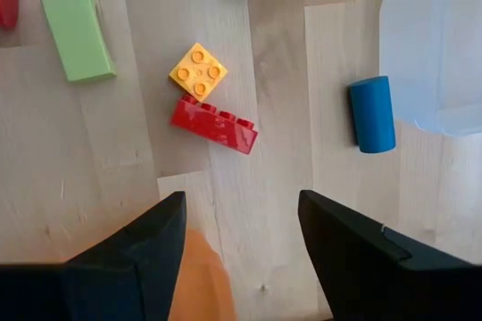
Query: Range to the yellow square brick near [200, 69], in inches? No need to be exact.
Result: 8 inches.
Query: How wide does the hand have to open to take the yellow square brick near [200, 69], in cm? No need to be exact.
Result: 3 centimeters.
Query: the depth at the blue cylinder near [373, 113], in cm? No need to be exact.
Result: 24 centimeters.
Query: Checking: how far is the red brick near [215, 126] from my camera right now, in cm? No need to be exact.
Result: 21 centimeters.
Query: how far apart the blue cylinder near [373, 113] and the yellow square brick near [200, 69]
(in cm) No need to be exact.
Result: 15 centimeters.
